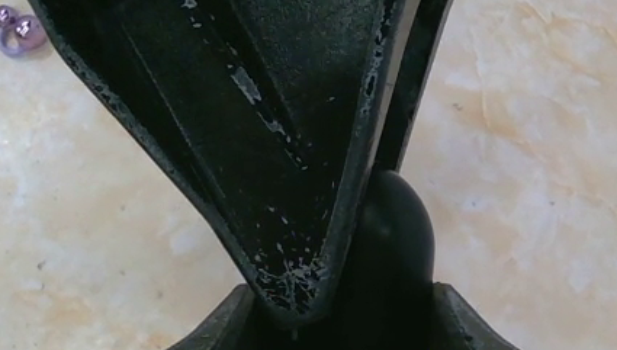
**Question:** what is distance between the spot at pixel <386, 5> and the spot at pixel <173, 68>
Use metres.
**Answer:** 0.038

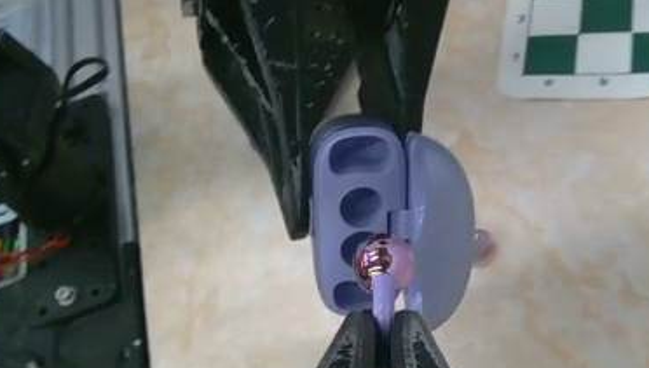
**Question:** what is distance between the spot at pixel <639, 354> and the spot at pixel <519, 264>
Use metres.
**Answer:** 0.091

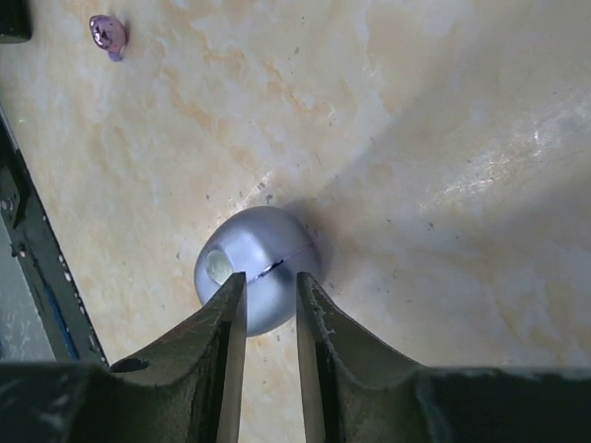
**Question:** what is distance between the spot at pixel <241, 223> and the spot at pixel <430, 75>
Use metres.
**Answer:** 0.082

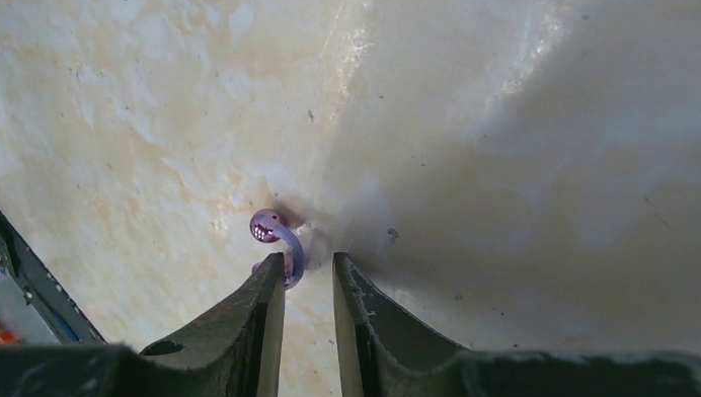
**Question:** what is distance between the spot at pixel <416, 276> and the spot at pixel <657, 320>
Use metres.
**Answer:** 0.059

